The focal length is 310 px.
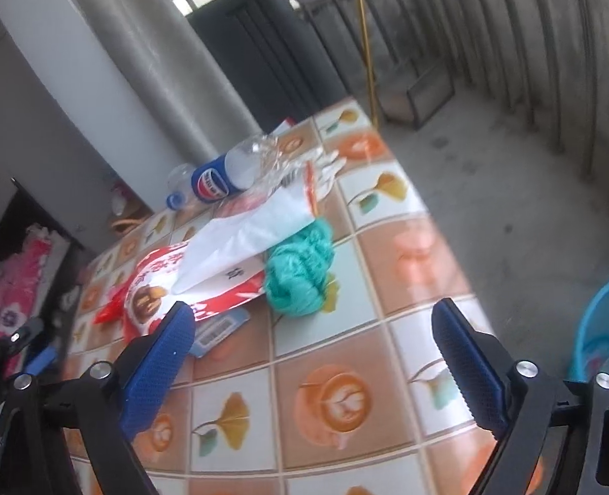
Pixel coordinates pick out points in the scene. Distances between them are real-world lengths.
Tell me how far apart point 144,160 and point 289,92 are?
575 millimetres

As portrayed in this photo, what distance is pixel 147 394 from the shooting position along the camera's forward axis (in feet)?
0.238

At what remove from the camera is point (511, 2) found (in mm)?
509

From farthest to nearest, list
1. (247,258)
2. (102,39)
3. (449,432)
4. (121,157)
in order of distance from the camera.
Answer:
1. (121,157)
2. (102,39)
3. (247,258)
4. (449,432)

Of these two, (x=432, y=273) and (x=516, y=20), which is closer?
(x=432, y=273)

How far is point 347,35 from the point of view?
127.2cm

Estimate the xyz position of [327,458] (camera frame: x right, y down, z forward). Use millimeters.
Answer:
(13, 126, 155)

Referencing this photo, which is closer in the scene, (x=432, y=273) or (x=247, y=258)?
(x=432, y=273)

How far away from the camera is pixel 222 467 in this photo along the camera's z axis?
181 mm

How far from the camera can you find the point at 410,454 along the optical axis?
13.7 cm

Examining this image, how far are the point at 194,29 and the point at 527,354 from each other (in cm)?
120.7

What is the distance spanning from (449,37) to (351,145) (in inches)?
46.91

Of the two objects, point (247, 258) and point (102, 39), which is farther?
point (102, 39)

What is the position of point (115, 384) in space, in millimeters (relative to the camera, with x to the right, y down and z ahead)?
(-49, 37, 65)

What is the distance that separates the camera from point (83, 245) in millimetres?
2007

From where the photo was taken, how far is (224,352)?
0.253 m

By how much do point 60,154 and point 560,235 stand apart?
2.463 metres

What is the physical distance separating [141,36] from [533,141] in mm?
1287

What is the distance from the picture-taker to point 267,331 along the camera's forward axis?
0.799ft

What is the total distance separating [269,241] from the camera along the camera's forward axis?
252mm

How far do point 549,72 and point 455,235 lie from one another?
0.544 m

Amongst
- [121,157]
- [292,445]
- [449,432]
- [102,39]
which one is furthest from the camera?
[121,157]

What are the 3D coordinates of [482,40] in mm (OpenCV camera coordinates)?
(652, -736, 813)
